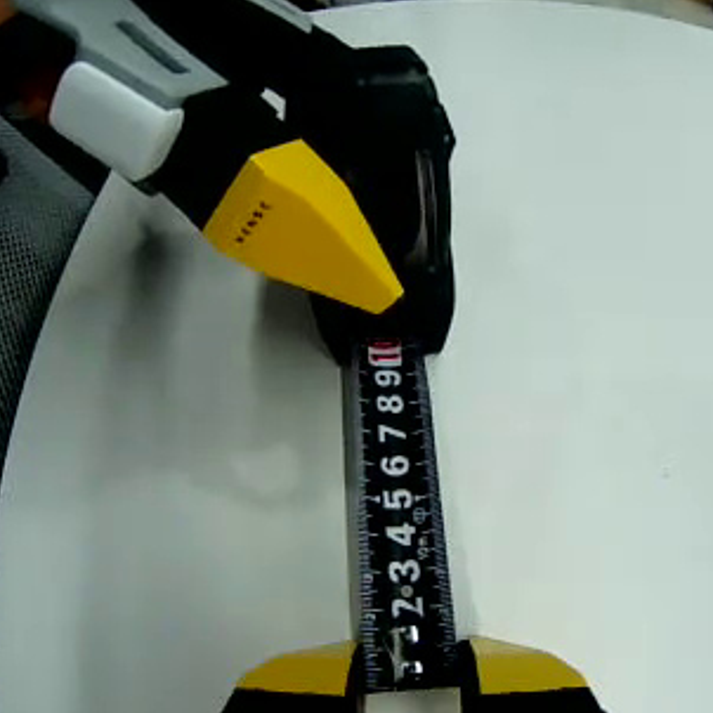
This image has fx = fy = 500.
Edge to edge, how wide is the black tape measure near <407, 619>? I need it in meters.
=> About 0.022 m across.
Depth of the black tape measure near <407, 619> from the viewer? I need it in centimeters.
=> 11.5 cm, roughly.
